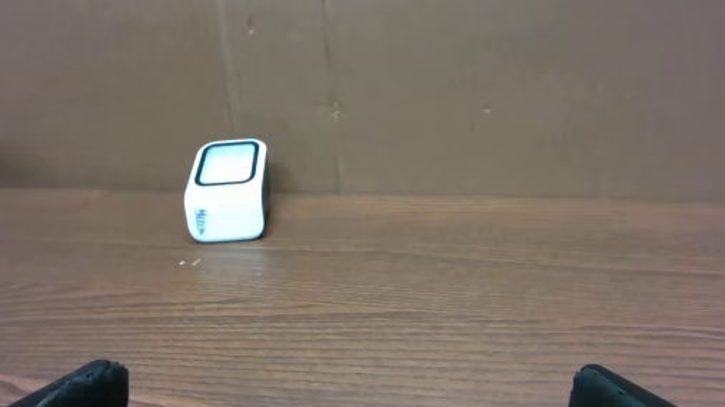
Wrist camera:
Okay, the point at column 142, row 319 versus the point at column 236, row 212: which one's closer to the camera?
[A] the point at column 142, row 319 [B] the point at column 236, row 212
A
Is the point at column 658, row 23 at less than 30 centimeters from the camera?
[A] Yes [B] No
B
What is the depth value of the point at column 65, row 167?
[A] 36 centimeters [B] 75 centimeters
B
How far is the point at column 130, row 264 from where the picture was taken?
[A] 23 centimeters [B] 50 centimeters
B
From where the camera stands, is the point at column 57, row 317 or the point at column 83, row 157 closer?
[A] the point at column 57, row 317 [B] the point at column 83, row 157
A
